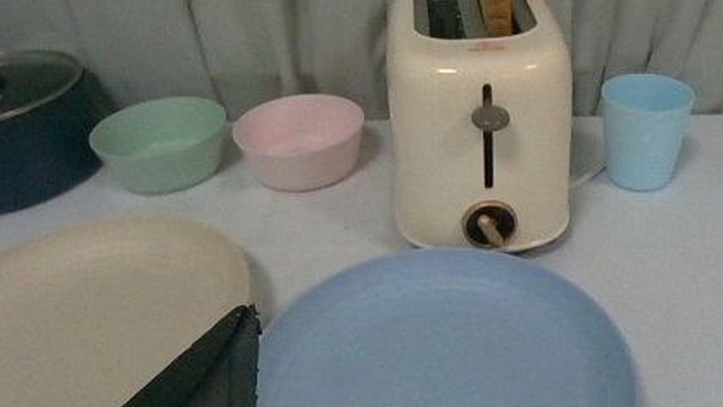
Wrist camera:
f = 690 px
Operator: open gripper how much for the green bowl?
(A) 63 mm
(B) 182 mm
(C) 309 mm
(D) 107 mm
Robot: D
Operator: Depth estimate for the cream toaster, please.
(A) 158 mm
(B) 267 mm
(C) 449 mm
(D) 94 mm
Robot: C
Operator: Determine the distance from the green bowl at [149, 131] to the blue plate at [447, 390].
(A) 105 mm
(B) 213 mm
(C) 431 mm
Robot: C
